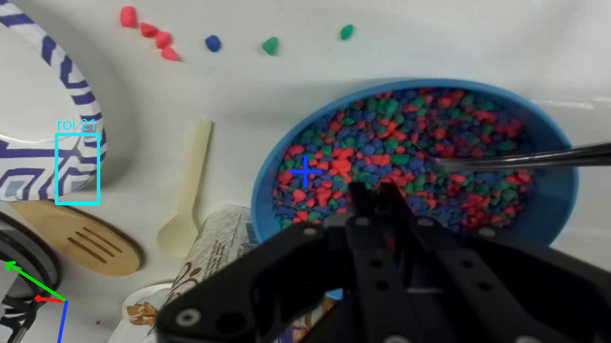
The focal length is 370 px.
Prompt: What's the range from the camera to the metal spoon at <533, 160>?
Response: 17.9 cm.

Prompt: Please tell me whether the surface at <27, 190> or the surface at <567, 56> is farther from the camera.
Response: The surface at <27, 190>.

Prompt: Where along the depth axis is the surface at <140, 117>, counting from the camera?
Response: 25.0 cm.

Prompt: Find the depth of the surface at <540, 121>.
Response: 16.6 cm.

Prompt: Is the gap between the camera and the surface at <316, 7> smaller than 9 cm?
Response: Nope.

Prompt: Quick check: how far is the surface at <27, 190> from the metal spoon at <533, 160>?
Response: 30.6 cm.

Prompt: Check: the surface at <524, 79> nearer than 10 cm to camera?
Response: Nope.

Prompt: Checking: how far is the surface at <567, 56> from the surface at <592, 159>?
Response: 7.9 cm.

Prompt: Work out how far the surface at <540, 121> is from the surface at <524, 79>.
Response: 7.0 cm.

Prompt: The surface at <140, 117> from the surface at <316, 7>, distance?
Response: 13.8 cm.

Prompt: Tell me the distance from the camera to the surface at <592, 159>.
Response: 16.5 cm.

